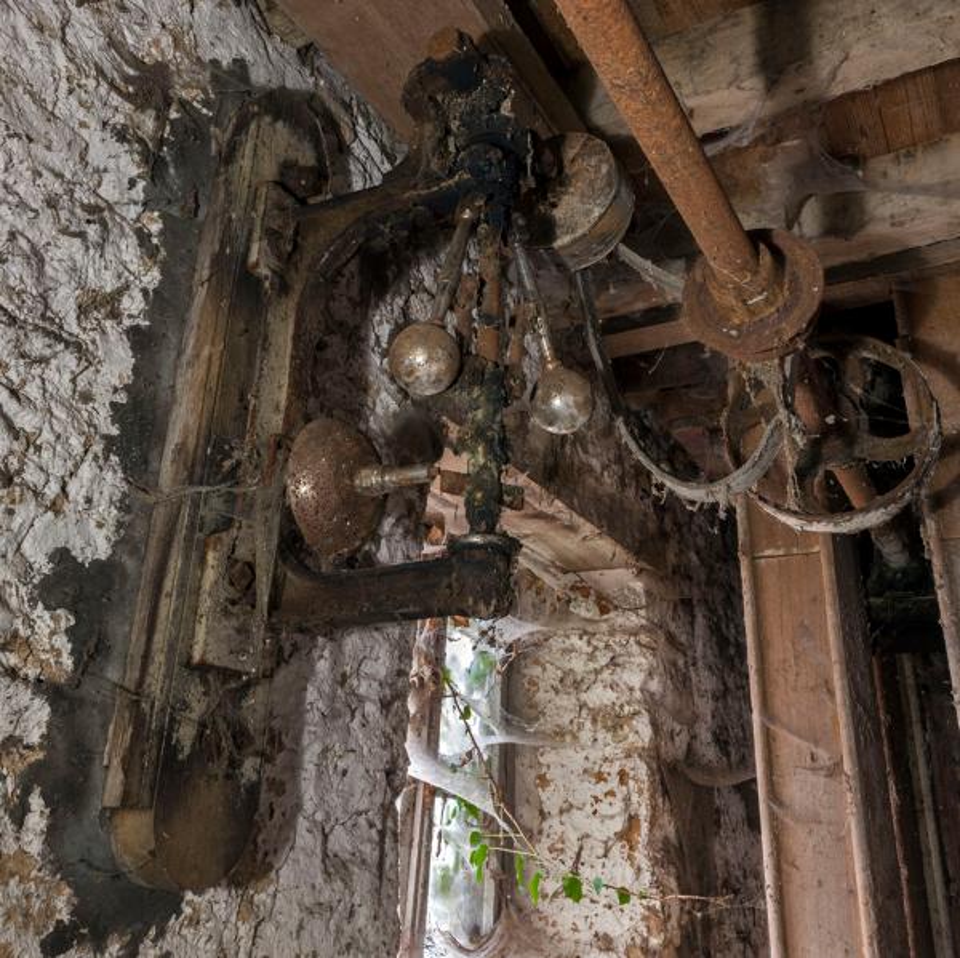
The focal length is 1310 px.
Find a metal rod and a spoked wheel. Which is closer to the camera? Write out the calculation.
Metal rod: at (453, 263), depth ≈ 153.2 cm
Spoked wheel: at (837, 434), depth ≈ 213.9 cm
Compare the depths: 153.2 < 213.9
Closer: metal rod
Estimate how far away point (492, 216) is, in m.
1.543
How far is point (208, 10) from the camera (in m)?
1.656
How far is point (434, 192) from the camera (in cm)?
157.0
